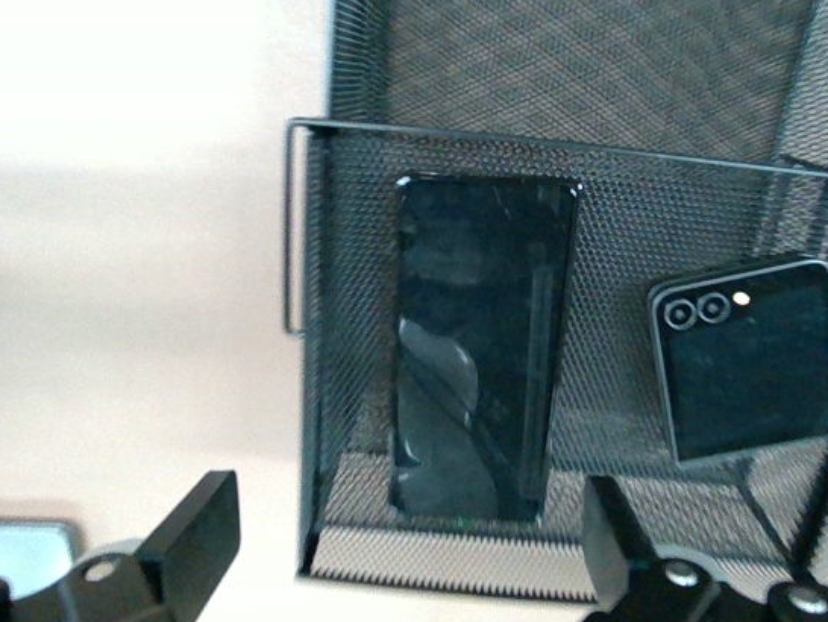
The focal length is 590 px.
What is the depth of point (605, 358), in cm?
29.9
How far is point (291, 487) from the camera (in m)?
0.43
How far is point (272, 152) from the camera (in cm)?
35.5
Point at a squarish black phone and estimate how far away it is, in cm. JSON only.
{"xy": [754, 358], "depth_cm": 23.9}
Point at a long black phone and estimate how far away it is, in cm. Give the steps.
Location: (481, 349)
Edge pixels: (394, 345), (555, 350)
Size in pixels = √((555 - 394)² + (350 - 345)²) = 161 px
Real size ≈ 6.9 cm
Distance from the camera = focal length · real size / size in pixels = 590 · 6.9 / 161 = 25.3 cm
